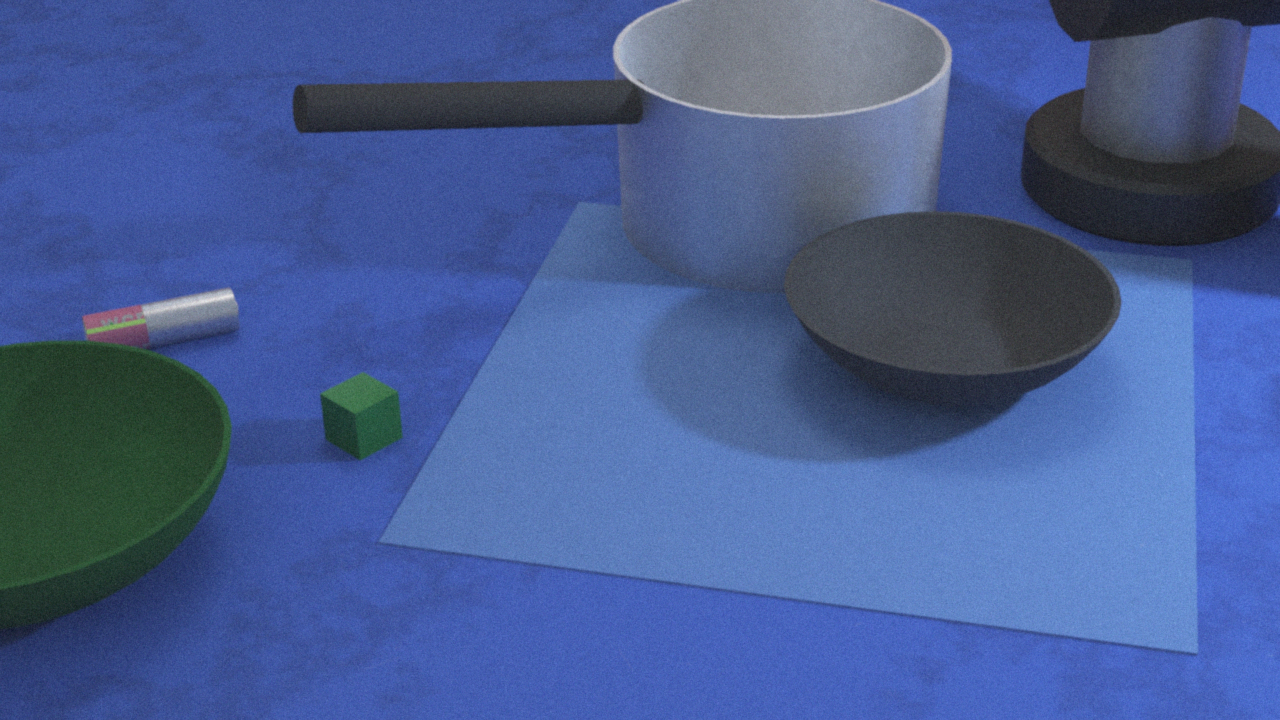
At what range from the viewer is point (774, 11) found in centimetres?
103.4

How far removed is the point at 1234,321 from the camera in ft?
2.986

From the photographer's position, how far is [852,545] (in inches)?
30.02

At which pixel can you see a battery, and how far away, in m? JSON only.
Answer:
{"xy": [166, 320], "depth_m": 0.894}

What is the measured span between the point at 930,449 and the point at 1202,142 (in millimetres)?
271

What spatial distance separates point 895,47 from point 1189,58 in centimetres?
15.2

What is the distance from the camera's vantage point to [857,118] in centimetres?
89.3

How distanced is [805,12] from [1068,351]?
0.901ft

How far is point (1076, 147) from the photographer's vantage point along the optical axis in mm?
997

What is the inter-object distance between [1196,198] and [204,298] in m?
0.492

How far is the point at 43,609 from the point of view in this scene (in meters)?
0.688

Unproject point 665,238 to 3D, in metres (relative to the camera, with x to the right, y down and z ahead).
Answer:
(0.013, -0.061, 0.951)

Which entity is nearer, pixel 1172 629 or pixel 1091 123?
pixel 1172 629

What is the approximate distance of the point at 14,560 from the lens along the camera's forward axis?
0.758m

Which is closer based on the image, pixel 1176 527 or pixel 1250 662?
pixel 1250 662

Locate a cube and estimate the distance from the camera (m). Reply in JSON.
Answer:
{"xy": [361, 415], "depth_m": 0.812}

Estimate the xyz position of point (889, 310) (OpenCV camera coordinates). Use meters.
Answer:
(0.119, -0.024, 0.909)

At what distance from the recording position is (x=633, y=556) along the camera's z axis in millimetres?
759

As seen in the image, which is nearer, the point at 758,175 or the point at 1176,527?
the point at 1176,527
